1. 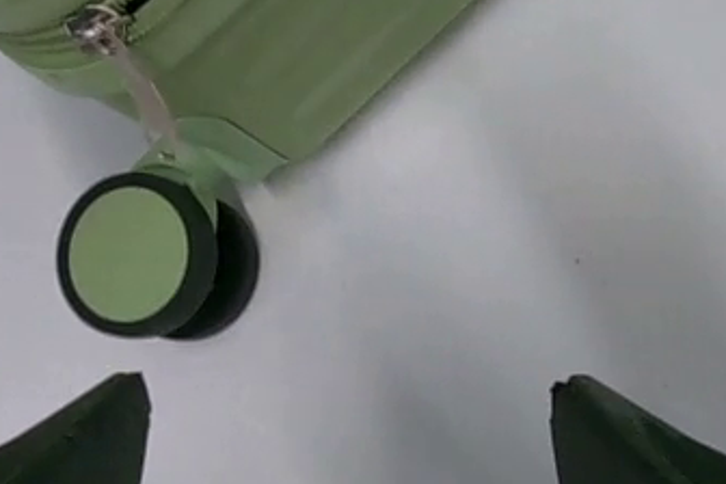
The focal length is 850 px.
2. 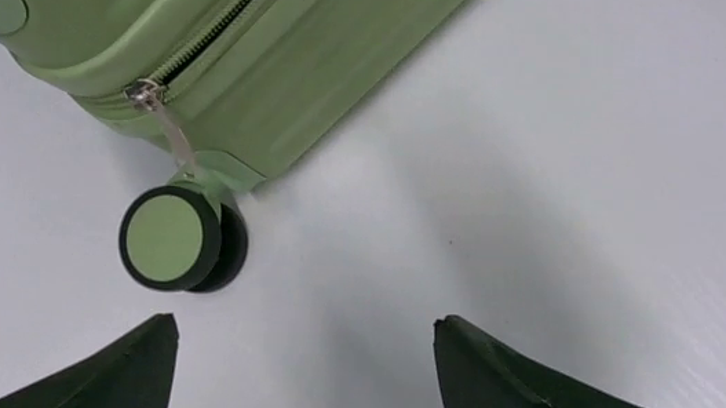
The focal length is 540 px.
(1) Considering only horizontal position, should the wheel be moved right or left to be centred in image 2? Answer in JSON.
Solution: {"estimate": "right"}
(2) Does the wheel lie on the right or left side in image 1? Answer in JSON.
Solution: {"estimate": "left"}
